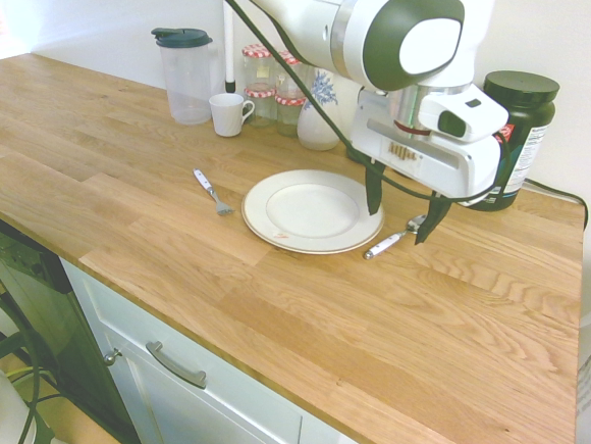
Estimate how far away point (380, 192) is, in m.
0.58
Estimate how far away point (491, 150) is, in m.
0.42
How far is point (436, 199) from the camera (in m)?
0.49
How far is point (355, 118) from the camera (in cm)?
54.8
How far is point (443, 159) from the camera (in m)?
0.46
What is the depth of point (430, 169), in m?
0.47
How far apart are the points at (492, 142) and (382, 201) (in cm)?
19.6
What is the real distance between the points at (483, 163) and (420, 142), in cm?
8.1
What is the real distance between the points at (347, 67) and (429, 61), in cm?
7.2
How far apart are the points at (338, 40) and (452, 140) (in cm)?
16.7
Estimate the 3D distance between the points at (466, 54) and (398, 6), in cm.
11.9
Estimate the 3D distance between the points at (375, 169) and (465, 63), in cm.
18.5
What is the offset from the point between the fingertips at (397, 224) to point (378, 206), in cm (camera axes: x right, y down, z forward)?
-2.2, -2.6, 2.1
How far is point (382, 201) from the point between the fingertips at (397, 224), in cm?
4.3
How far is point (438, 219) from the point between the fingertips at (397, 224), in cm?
6.7
